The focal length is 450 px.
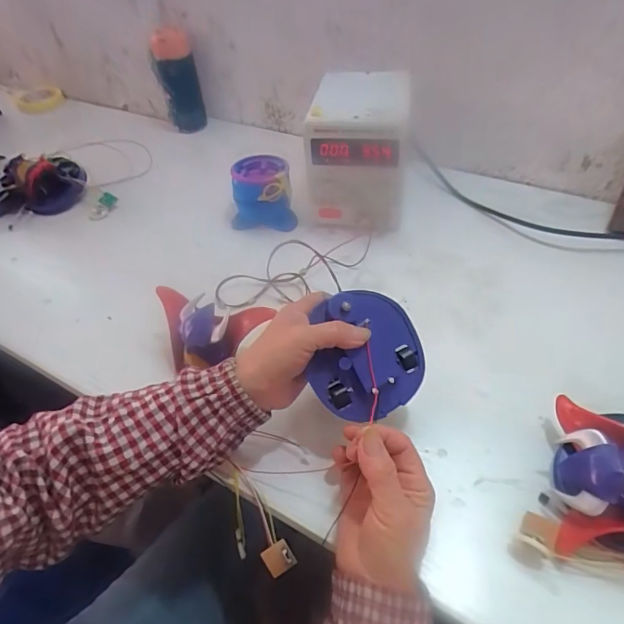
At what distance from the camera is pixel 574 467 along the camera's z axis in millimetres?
352

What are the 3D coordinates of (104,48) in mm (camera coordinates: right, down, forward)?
(-395, -502, 865)

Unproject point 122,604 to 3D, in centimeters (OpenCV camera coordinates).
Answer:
(-20.1, 31.0, 48.2)

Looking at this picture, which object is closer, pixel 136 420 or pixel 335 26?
pixel 136 420

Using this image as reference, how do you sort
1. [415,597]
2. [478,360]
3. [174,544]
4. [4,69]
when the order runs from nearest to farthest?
[415,597]
[478,360]
[174,544]
[4,69]

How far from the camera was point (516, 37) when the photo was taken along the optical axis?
0.577m

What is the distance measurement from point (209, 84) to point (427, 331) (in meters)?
0.639

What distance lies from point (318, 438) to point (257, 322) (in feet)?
0.425

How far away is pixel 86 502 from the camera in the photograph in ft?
1.178

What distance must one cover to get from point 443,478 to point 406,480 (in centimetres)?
7.8

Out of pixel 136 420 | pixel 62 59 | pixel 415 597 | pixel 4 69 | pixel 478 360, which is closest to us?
pixel 415 597

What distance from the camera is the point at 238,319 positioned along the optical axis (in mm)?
472

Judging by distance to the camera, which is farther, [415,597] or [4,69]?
[4,69]

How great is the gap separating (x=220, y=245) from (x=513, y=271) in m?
0.397

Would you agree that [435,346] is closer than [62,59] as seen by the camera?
Yes

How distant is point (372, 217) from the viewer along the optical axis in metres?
0.616

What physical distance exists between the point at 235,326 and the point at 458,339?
0.242m

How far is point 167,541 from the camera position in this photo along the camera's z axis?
55.1cm

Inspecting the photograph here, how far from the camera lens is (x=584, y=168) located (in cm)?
65.4

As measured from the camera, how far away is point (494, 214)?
0.641m

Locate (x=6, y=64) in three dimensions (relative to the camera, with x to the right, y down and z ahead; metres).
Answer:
(-0.690, -0.559, 1.027)

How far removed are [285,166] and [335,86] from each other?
0.187m

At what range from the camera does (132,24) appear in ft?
2.571
